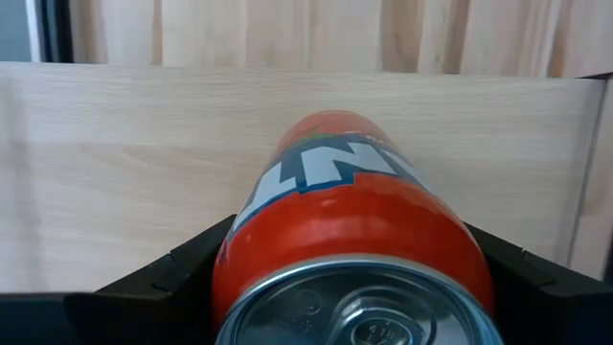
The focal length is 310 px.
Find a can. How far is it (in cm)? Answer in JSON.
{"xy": [351, 266], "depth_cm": 5.5}
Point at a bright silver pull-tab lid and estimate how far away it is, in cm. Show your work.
Position in the image: (346, 300)
Edge pixels: (240, 299), (473, 299)
Apparent size = 473 - 240 = 233 px
Actual size ≈ 4.3 cm
Depth = focal length * actual size / apparent size = 310 * 4.3 / 233 = 5.7 cm
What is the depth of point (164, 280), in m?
0.062
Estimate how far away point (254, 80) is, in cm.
18.5
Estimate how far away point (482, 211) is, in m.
0.195
